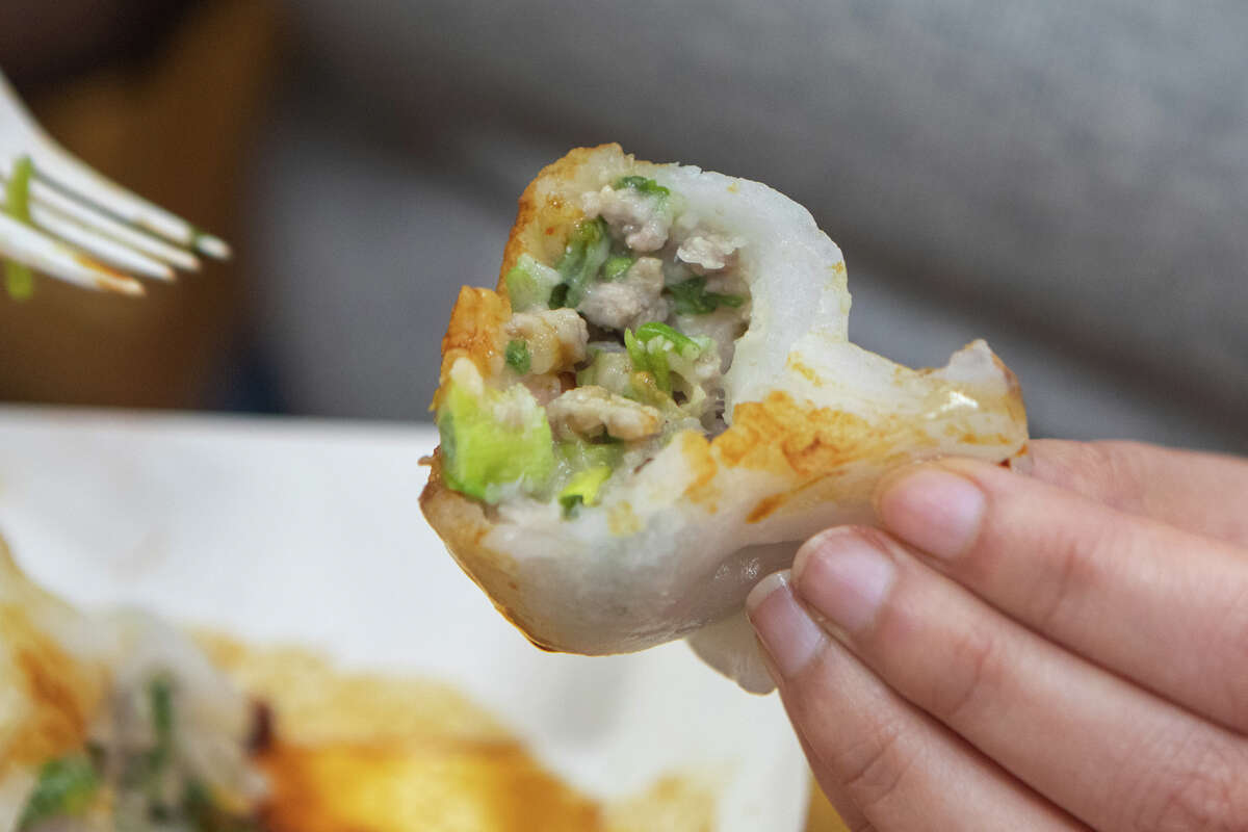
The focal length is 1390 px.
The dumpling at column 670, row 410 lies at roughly 0.166 m from the camera.
